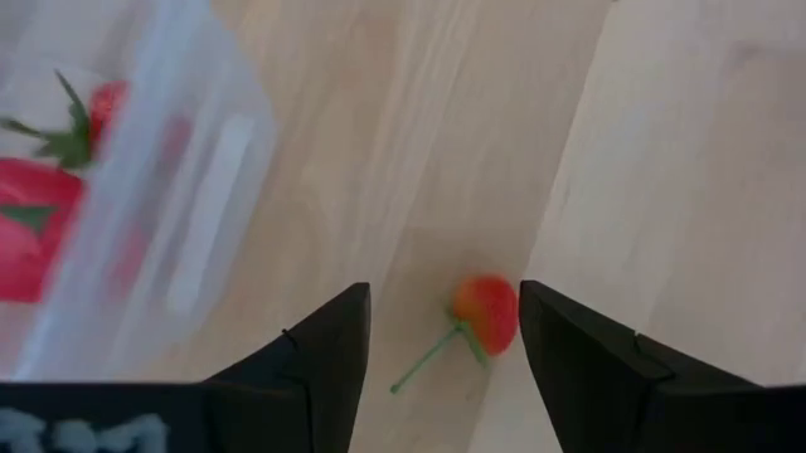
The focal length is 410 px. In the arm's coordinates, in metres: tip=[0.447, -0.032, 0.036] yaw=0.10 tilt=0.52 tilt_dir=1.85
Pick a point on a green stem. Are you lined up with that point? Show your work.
Green stem: at (427, 356)
Where the gripper would land: (444, 295)
Error right in the picture ≈ -0.006 m
Error up in the picture ≈ -0.022 m
Picture right, in the arm's axes = (cos(yaw), sin(yaw)) = (cos(0.10), sin(0.10)) = (0.995, 0.100)
Picture up, in the arm's axes = (-sin(yaw), cos(yaw)) = (-0.100, 0.995)
Move = error right × picture right + error up × picture up = -0.006 × (0.995, 0.100) + (-0.022) × (-0.100, 0.995) = (-0.004, -0.022) m
New position = tip + move = (0.447, -0.032) + (-0.004, -0.022) = (0.443, -0.054) m
Length of the move = √((-0.004)² + (-0.022)²) = 0.022 m
Lined up (within 0.02 m)? 0.022 ≥ 0.02, so no
